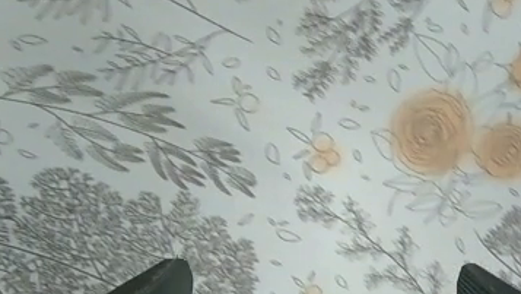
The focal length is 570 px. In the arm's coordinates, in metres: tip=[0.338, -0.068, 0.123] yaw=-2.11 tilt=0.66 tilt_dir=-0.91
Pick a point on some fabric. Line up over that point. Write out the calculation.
Fabric: pixel (324, 76)
Where the gripper would land: (255, 184)
Offset right in the picture ~ 0.030 m
Offset up in the picture ~ 0.045 m
Picture right, in the arm's axes = (cos(yaw), sin(yaw)) = (cos(-2.11), sin(-2.11)) = (-0.513, -0.858)
Picture up, in the arm's axes = (-sin(yaw), cos(yaw)) = (0.858, -0.513)
Move = offset right * picture right + offset up * picture up = 0.030 * (-0.513, -0.858) + 0.045 * (0.858, -0.513) = (0.023, -0.049) m
Target = tip + move = (0.338, -0.068) + (0.023, -0.049) = (0.361, -0.117) m
Length of the move = sqrt(0.023**2 + (-0.049)**2) = 0.054 m
Lined up to begin with (within 0.02 m)? 0.054 >= 0.02, so no
